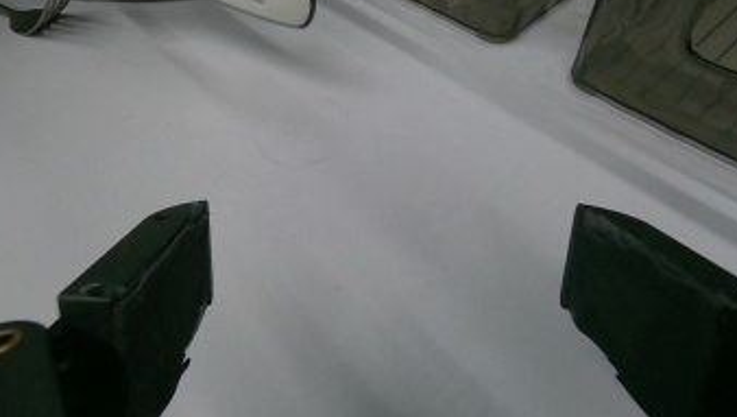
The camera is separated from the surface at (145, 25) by 9.7 inches.
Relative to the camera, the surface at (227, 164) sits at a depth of 7.3 inches.
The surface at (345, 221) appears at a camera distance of 6.5 inches.
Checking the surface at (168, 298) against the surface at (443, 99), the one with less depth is the surface at (168, 298).
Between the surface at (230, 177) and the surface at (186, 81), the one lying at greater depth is the surface at (186, 81).
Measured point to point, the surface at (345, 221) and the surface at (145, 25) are 6.8 inches apart.
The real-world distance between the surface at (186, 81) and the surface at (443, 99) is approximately 4.7 inches.
